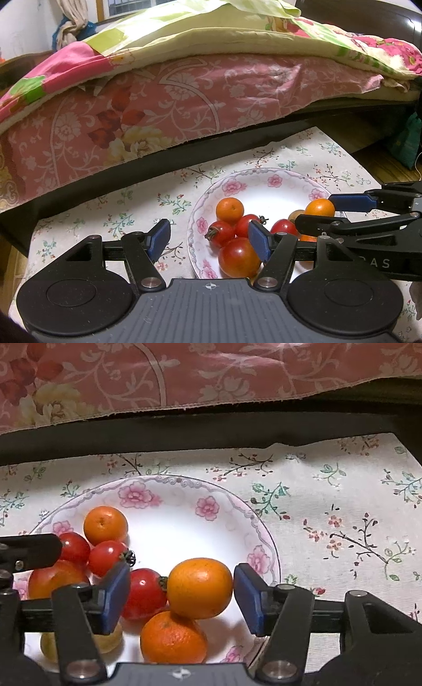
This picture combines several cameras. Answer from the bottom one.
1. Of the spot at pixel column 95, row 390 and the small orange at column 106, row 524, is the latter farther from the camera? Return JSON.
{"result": false}
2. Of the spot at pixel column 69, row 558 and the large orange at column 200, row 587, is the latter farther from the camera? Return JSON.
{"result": false}
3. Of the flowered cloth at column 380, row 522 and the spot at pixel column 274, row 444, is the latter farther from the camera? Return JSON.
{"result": true}
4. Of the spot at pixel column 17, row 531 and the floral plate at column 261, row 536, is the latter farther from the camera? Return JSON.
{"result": false}
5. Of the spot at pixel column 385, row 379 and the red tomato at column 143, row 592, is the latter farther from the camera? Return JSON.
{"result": false}
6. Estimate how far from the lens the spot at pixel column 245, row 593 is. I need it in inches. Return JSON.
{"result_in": 4.6}
